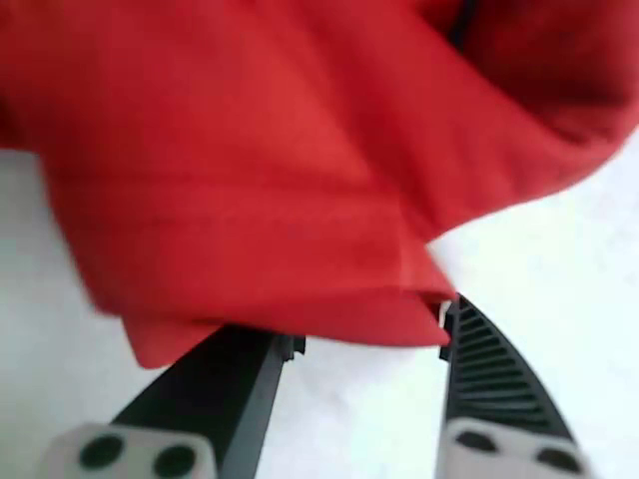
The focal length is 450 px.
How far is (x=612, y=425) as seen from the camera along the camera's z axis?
0.14 meters

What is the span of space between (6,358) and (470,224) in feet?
0.47

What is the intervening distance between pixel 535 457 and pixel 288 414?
8.7 cm

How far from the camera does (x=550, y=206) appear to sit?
0.11 metres

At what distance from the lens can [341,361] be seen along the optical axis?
5.24 inches

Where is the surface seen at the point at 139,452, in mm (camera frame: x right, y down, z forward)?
(-30, 33, 71)

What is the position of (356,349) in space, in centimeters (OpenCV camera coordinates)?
(0.8, 3.2, 13.1)

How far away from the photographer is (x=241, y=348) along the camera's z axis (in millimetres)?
105

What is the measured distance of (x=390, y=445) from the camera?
0.14 metres

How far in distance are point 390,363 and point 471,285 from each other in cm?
3.3

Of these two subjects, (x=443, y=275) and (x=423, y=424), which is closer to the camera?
(x=443, y=275)

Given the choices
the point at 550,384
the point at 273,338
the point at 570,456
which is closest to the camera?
the point at 570,456

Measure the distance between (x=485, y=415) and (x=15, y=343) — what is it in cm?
13.3

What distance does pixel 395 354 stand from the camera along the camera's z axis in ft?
0.43

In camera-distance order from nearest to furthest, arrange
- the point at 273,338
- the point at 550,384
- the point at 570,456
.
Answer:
the point at 570,456, the point at 273,338, the point at 550,384

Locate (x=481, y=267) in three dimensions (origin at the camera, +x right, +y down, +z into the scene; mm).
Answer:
(40, 7, 120)

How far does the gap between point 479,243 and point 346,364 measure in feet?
0.17

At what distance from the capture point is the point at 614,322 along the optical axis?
125 millimetres

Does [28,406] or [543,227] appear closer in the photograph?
[543,227]

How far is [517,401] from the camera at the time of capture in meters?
0.09

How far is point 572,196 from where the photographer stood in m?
0.11

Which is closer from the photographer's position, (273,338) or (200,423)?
(200,423)
